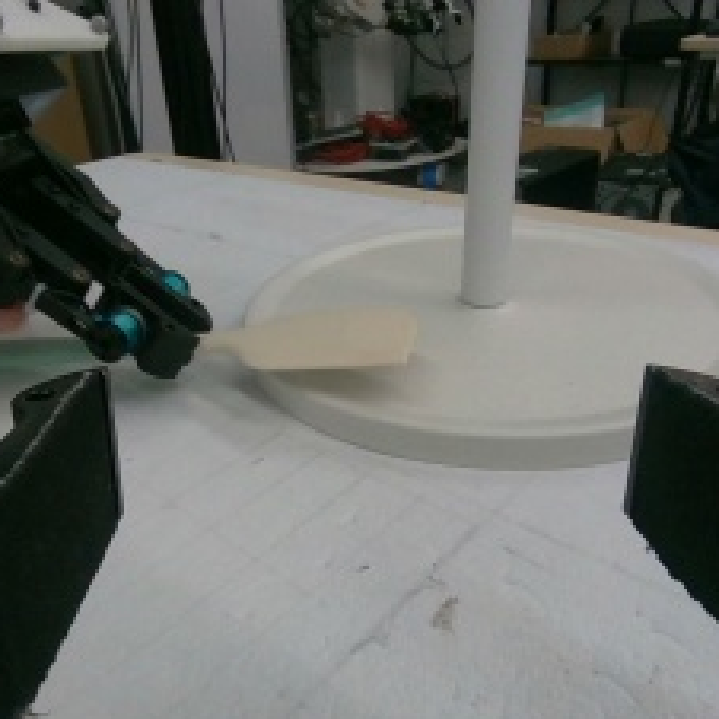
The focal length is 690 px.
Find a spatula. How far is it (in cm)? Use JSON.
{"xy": [351, 338], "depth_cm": 24.5}
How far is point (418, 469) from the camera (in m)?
0.213
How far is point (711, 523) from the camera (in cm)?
8.3
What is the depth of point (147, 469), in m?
0.225
